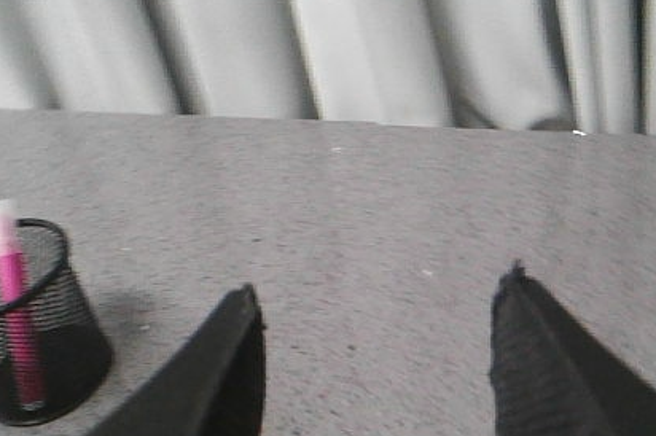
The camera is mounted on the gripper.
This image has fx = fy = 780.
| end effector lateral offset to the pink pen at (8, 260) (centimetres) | left: 23.0 |
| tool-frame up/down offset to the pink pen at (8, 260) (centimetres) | down: 17.7 |
